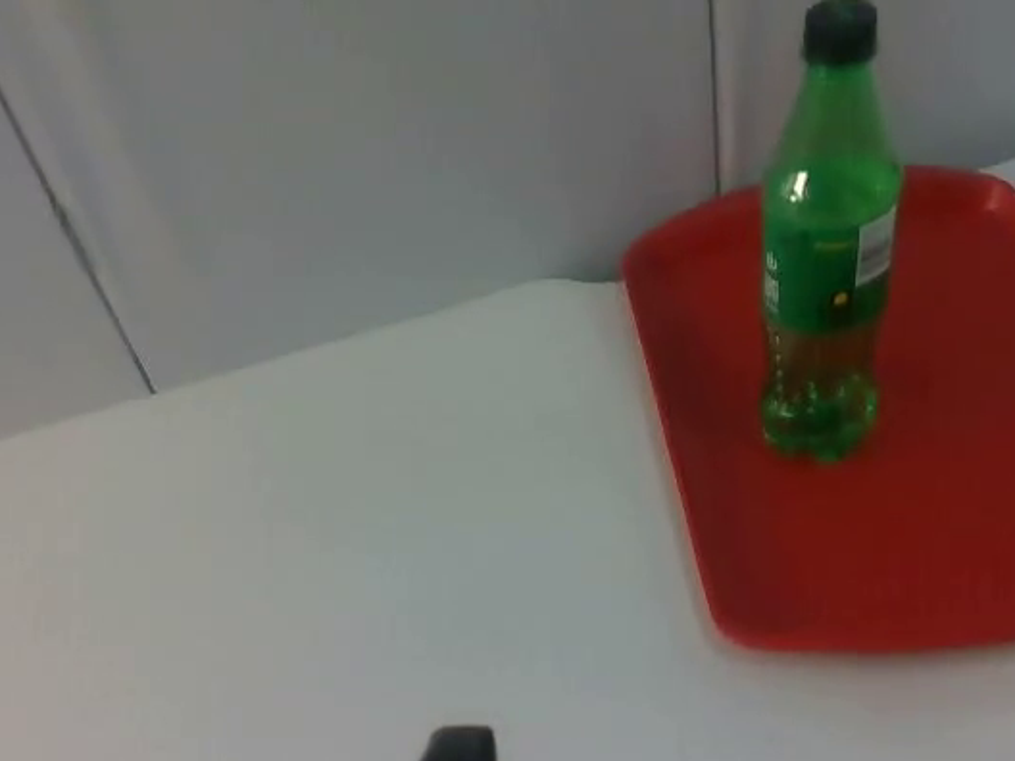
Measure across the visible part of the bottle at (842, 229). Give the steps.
True size ≈ 5.7 cm
Edge pixels: (764, 222), (892, 235)
Size in pixels = √((892 - 764)² + (235 - 222)²) = 129 px
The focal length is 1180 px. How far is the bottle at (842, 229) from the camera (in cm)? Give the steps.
Depth = focal length · true size / size in pixels = 1180 · 5.7 / 129 = 52.1 cm
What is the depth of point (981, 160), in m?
0.848
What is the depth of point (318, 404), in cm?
73.7
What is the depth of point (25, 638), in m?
0.634
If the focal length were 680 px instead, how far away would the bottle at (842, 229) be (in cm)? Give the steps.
Depth = focal length · true size / size in pixels = 680 · 5.7 / 129 = 30.0 cm
